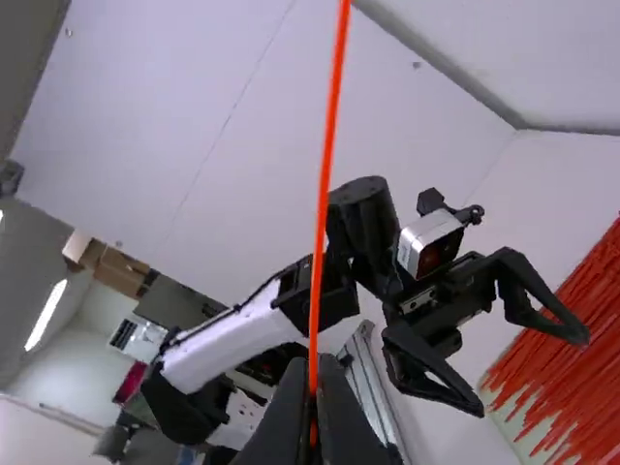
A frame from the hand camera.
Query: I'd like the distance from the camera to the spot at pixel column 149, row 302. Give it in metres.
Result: It's about 1.896m away.
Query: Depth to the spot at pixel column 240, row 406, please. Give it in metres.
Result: It's about 0.525m away.
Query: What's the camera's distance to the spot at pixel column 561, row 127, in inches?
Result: The camera is 31.1in from the spot at pixel column 561, row 127.
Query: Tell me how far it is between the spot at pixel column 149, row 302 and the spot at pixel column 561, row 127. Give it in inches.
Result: Roughly 71.7in.
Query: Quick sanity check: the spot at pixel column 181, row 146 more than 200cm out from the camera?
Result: No.
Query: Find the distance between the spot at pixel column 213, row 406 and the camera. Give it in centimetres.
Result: Roughly 48.8cm from the viewpoint.
